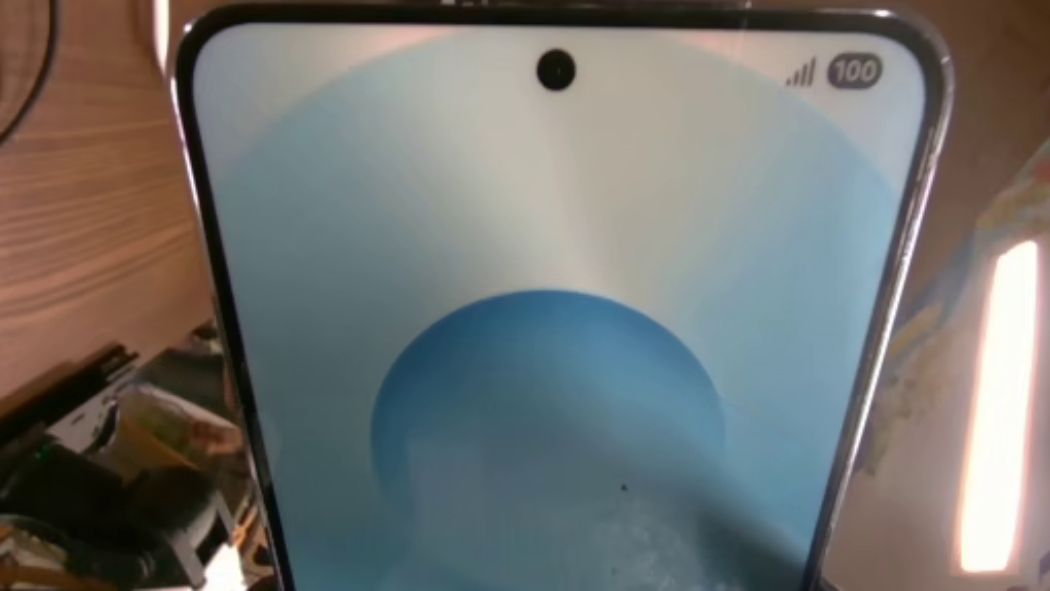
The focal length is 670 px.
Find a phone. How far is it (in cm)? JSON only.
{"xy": [561, 209], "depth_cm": 6.8}
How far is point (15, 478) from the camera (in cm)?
45.6
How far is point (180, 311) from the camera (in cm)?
68.1
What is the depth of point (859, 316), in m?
0.071
